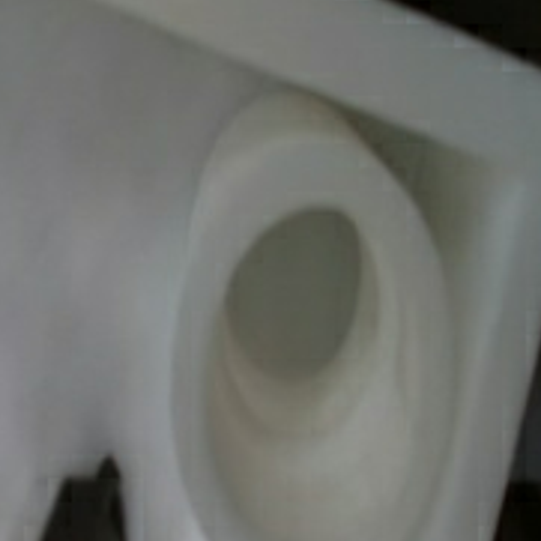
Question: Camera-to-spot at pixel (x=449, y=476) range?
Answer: 6.1 cm

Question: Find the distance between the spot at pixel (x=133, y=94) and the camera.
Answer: 7.4 cm

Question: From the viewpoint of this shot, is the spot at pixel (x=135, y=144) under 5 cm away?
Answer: nope

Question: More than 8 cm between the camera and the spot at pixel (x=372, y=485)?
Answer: nope

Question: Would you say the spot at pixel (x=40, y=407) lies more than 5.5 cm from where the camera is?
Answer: yep

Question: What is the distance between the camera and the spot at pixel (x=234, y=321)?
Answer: 8.1 cm

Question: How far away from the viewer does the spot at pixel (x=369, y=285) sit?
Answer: 7.6 cm

